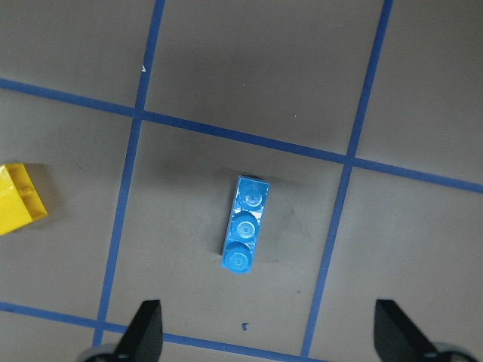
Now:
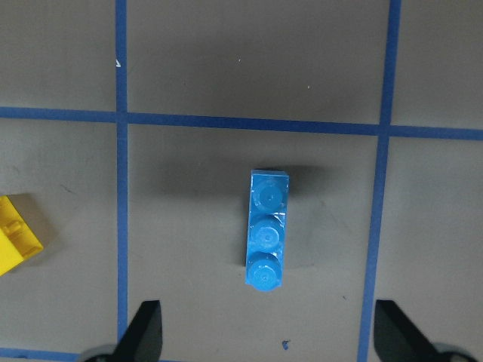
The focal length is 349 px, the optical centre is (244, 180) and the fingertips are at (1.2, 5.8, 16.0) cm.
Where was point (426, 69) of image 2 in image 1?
[387, 118]
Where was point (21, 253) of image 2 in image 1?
[30, 214]
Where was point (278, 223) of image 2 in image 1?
[255, 220]
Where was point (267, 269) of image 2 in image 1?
[241, 256]
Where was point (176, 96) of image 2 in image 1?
[187, 104]
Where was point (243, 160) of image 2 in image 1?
[233, 166]
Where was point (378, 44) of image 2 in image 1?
[355, 91]
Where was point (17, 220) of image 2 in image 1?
[29, 186]
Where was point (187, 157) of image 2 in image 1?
[187, 156]
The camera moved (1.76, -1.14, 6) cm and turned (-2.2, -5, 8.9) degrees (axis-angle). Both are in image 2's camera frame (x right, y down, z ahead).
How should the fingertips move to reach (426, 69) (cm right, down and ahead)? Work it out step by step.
Same point in image 1: (387, 118)
Lens distortion: small, but there's too little parallax to triangulate reliably
Depth ~ 28.2 cm
Right of the camera = (x - centre x) * depth / focal length = (426 - 244) * 28.2 / 349 = 14.7 cm
Down from the camera = (y - centre y) * depth / focal length = (69 - 180) * 28.2 / 349 = -9.0 cm
Offset = (right, down, depth) - fingertips = (14.7, -9.0, 28.2) - (1.2, 5.8, 16.0) = (13.5, -14.8, 12.2) cm
If I closed now, would that point be between the fingertips? no
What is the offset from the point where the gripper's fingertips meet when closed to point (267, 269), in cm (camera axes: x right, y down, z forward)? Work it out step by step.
Same point in image 1: (241, 256)
Lens distortion: small
Corrected for the turn = (241, 256) rotated by (2.2, 5, -8.9) degrees = (282, 240)
Shift in y = 240 - 269 = -29 px
Pixels from centre = 240 - 180 = 60 px
Depth = (focal length * move down - pixels from centre * move ahead) / shift = (349 * (-1.14) - 60 * 6) / (-29) = (-397.86 - 360) / (-29) = -757.86 / (-29) = 26.1 cm
Right of the camera = (x - centre x) * depth / focal length = (267 - 244) * 26.1 / 349 = 1.7 cm
Down from the camera = (y - centre y) * depth / focal length = (269 - 180) * 26.1 / 349 = 6.7 cm
Offset = (right, down, depth) - fingertips = (1.7, 6.7, 26.1) - (1.2, 5.8, 16.0) = (0.5, 0.9, 10.1) cm
If I closed now, would that point be between the fingertips? no
